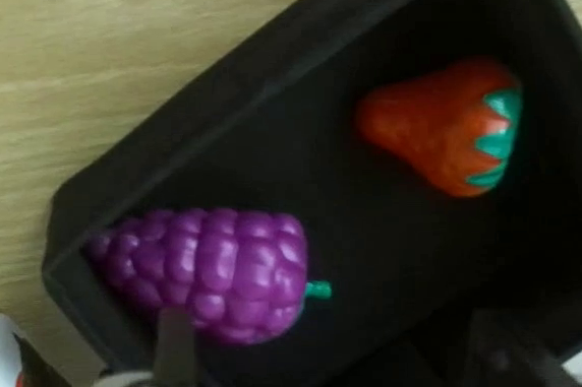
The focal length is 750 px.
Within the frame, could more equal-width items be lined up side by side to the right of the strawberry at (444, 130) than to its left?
no
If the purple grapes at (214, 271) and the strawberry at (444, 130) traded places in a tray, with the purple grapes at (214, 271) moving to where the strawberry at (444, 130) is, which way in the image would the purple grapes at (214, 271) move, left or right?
right
